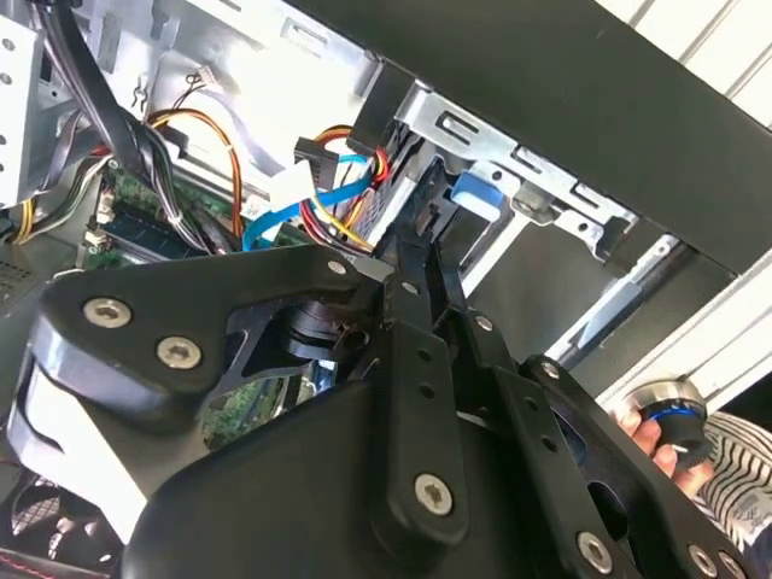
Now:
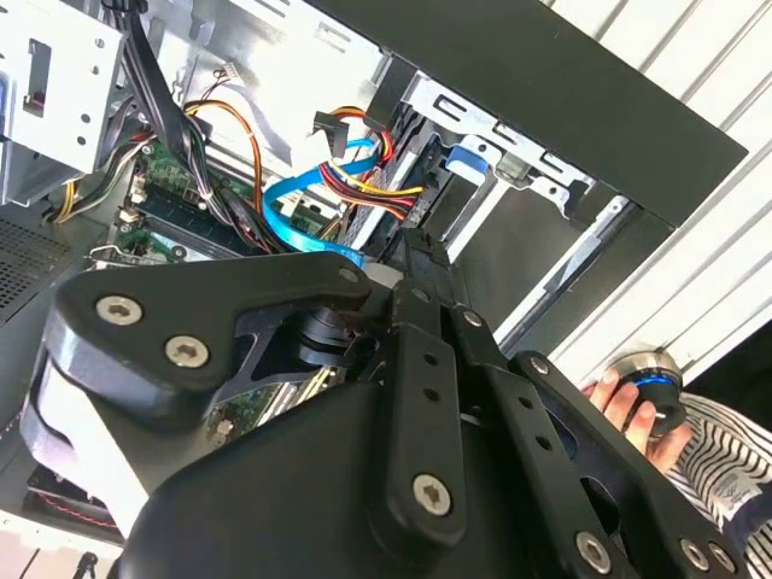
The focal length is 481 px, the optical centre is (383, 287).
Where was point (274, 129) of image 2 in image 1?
[257, 142]
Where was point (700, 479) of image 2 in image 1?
[717, 501]
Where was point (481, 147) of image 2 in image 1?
[496, 175]
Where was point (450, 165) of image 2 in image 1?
[456, 197]
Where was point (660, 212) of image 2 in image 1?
[719, 258]
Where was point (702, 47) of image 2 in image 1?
[742, 47]
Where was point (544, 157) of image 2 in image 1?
[576, 189]
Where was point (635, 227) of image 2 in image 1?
[686, 274]
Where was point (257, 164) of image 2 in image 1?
[236, 181]
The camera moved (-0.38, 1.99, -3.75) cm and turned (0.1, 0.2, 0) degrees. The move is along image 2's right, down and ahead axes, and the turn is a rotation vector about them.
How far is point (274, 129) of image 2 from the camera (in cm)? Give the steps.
Match in image 1: (257, 142)
Lens distortion: small
Corrected for the turn = (257, 142) rotated by (-0.1, -0.2, 0) degrees = (255, 143)
Disparity in x = 255 - 274 = -19 px
Pixels from centre = 255 - 383 = -128 px
Depth = (focal length * move right - pixels from centre * move ahead) / disparity = (481 * (-0.38) - (-128) * (-3.75)) / (-19) = (-182.78 - 480) / (-19) = -662.78 / (-19) = 34.9 cm
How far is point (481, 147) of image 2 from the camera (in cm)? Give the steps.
Match in image 1: (496, 175)
Lens distortion: small
Corrected for the turn = (496, 175) rotated by (-0.1, -0.2, 0) degrees = (494, 176)
Disparity in y = 176 - 147 = 29 px
Pixels from centre = 176 - 287 = -111 px
Depth = (focal length * move down - pixels from centre * move ahead) / disparity = (481 * 1.99 - (-111) * (-3.75)) / 29 = (957.19 - 416.25) / 29 = 540.94 / 29 = 18.7 cm
